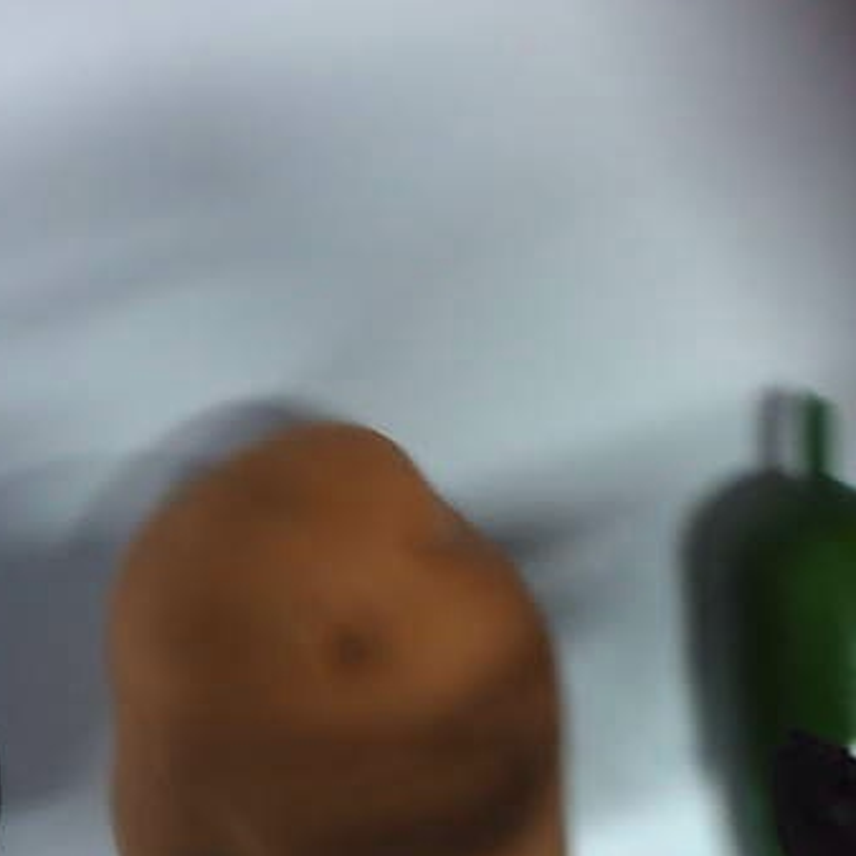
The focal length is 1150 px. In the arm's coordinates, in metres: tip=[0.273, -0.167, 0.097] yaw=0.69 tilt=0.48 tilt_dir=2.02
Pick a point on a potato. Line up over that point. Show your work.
Potato: pixel (335, 735)
Spot straight below the gripper: (373, 762)
Offset right in the image ≈ -0.005 m
Offset up in the image ≈ 0.004 m
Image right, in the arm's axes = (cos(yaw), sin(yaw)) = (cos(0.69), sin(0.69)) = (0.771, 0.637)
Image up, in the arm's axes = (-sin(yaw), cos(yaw)) = (-0.637, 0.771)
Move = offset right · image right + offset up · image up = -0.005 · (0.771, 0.637) + 0.004 · (-0.637, 0.771) = (-0.006, 0.000) m
Target = tip + move = (0.273, -0.167) + (-0.006, 0.000) = (0.267, -0.167) m
Length of the move = √((-0.006)² + 0.000²) = 0.006 m
Lined up before the move (within 0.02 m)? 0.006 < 0.02, so yes
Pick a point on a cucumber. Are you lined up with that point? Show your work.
Cucumber: pixel (839, 667)
Spot straight below the gripper: (373, 762)
Offset right in the image ≈ 0.081 m
Offset up in the image ≈ 0.012 m
Image right, in the arm's axes = (cos(yaw), sin(yaw)) = (cos(0.69), sin(0.69)) = (0.771, 0.637)
Image up, in the arm's axes = (-sin(yaw), cos(yaw)) = (-0.637, 0.771)
Move = offset right · image right + offset up · image up = 0.081 · (0.771, 0.637) + 0.012 · (-0.637, 0.771) = (0.055, 0.061) m
Target = tip + move = (0.273, -0.167) + (0.055, 0.061) = (0.328, -0.106) m
Length of the move = √(0.055² + 0.061²) = 0.082 m
Lined up (within 0.02 m)? 0.082 ≥ 0.02, so no
